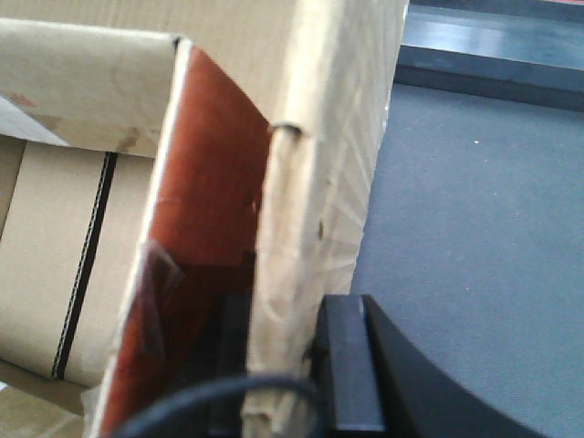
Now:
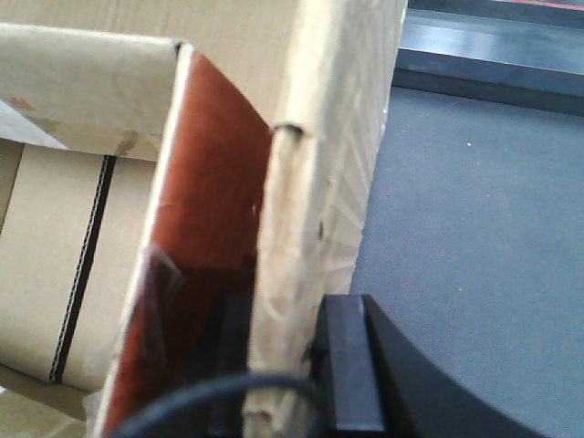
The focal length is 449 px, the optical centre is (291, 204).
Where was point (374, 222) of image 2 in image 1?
[380, 220]
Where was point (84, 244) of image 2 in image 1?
[86, 240]
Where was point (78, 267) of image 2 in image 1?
[80, 264]
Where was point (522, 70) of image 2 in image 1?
[530, 67]
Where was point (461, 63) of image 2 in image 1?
[468, 60]
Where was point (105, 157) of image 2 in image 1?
[106, 153]
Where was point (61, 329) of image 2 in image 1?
[63, 326]
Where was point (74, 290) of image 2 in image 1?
[76, 287]
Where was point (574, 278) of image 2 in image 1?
[583, 278]
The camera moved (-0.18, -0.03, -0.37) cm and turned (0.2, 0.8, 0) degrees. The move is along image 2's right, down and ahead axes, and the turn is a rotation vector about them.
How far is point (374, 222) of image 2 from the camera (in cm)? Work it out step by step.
In image 1: (380, 220)
Lens distortion: small
Corrected for the turn = (380, 220) rotated by (-0.2, -0.8, 0) degrees = (374, 222)
Shift in x = 374 - 374 = 0 px, too small to triangulate
Depth ~ 65.9 cm
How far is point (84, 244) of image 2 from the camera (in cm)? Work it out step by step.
In image 1: (86, 240)
Lens distortion: small
Corrected for the turn = (86, 240) rotated by (-0.2, -0.8, 0) degrees = (78, 242)
Shift in x = 78 - 84 = -6 px, too small to triangulate
Depth ~ 28.7 cm
